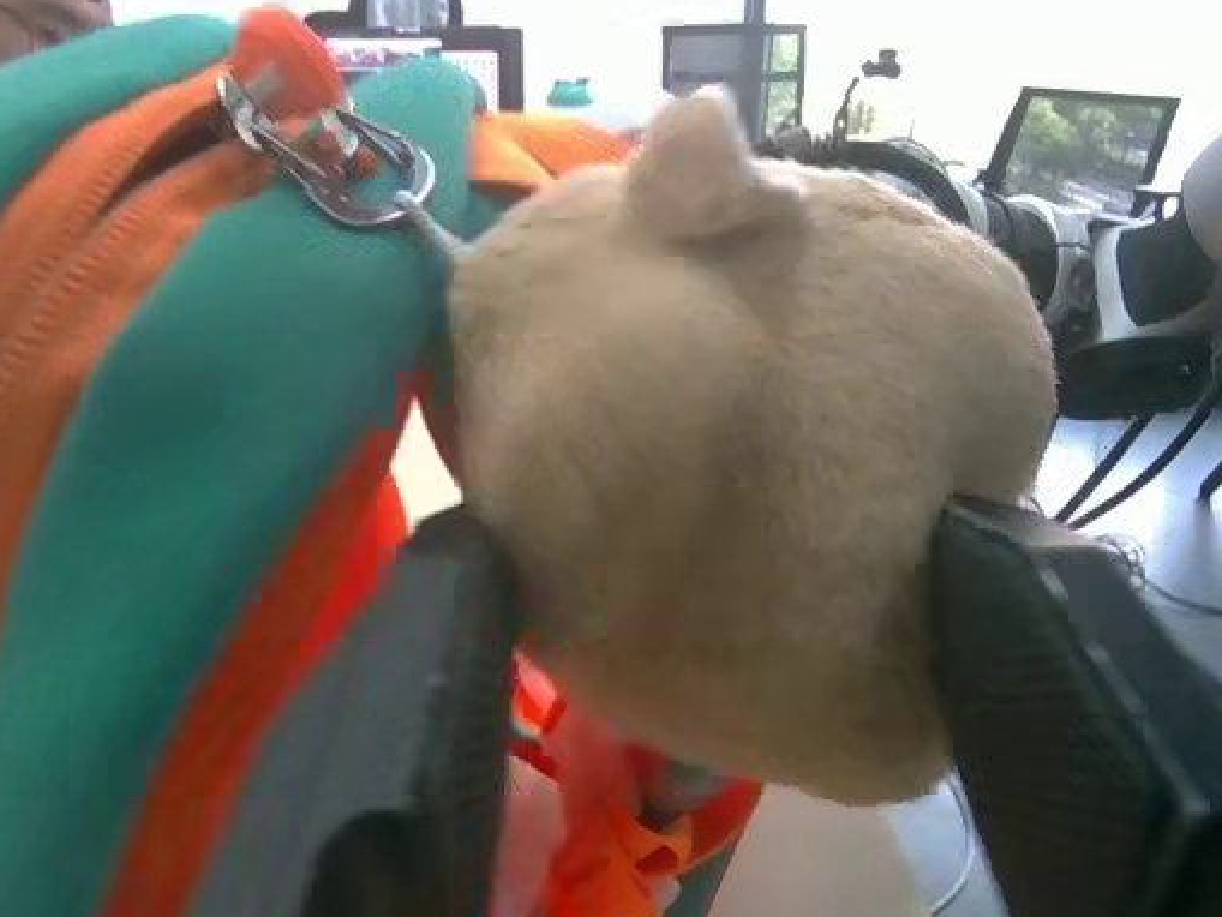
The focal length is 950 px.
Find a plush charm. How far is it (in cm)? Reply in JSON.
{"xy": [764, 524], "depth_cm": 8.9}
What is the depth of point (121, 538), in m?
0.084
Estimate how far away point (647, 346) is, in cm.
8.8
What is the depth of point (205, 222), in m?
0.091
